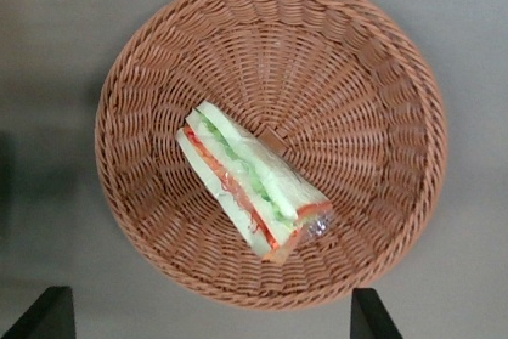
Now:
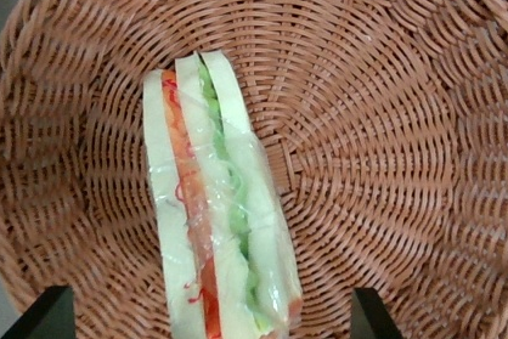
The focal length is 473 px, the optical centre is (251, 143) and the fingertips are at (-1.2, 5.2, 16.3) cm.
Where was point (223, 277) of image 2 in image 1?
[262, 214]
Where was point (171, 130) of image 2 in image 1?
[204, 158]
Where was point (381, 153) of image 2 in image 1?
[336, 118]
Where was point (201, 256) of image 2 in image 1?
[248, 210]
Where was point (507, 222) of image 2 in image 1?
[415, 145]
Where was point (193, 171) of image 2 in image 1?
[225, 173]
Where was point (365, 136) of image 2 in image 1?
[324, 110]
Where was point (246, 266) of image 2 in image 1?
[269, 204]
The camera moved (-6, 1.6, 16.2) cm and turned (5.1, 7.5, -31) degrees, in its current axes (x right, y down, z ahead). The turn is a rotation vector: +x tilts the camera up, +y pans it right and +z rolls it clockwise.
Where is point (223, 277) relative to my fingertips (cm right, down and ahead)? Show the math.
In image 1: (262, 214)
Lens distortion: small
With the camera's turn undone = (262, 214) rotated by (-5.1, -7.5, 31) degrees = (152, 235)
Shift in x = 152 - 223 = -71 px
Pixels from centre = 152 - 251 = -99 px
Depth = (focal length * move right - pixels from centre * move ahead) / shift = (473 * (-6) - (-99) * 16.2) / (-71) = (-2838 - (-1603.8)) / (-71) = -1234.2 / (-71) = 17.4 cm
Right of the camera = (x - centre x) * depth / focal length = (223 - 251) * 17.4 / 473 = -1.0 cm
Down from the camera = (y - centre y) * depth / focal length = (277 - 143) * 17.4 / 473 = 4.9 cm
Offset = (right, down, depth) - fingertips = (-1.0, 4.9, 17.4) - (-1.2, 5.2, 16.3) = (0.2, -0.3, 1.1) cm
Between the fingers? maybe
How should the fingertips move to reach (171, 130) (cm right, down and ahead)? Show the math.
In image 1: (204, 158)
Lens distortion: small
With the camera's turn undone = (204, 158) rotated by (-5.1, -7.5, 31) degrees = (131, 155)
Shift in x = 131 - 171 = -40 px
Pixels from centre = 131 - 251 = -120 px
Depth = (focal length * move right - pixels from centre * move ahead) / shift = (473 * (-6) - (-120) * 16.2) / (-40) = (-2838 - (-1944)) / (-40) = -894 / (-40) = 22.4 cm
Right of the camera = (x - centre x) * depth / focal length = (171 - 251) * 22.4 / 473 = -3.8 cm
Down from the camera = (y - centre y) * depth / focal length = (130 - 143) * 22.4 / 473 = -0.6 cm
Offset = (right, down, depth) - fingertips = (-3.8, -0.6, 22.4) - (-1.2, 5.2, 16.3) = (-2.6, -5.8, 6.1) cm
Between the fingers? no
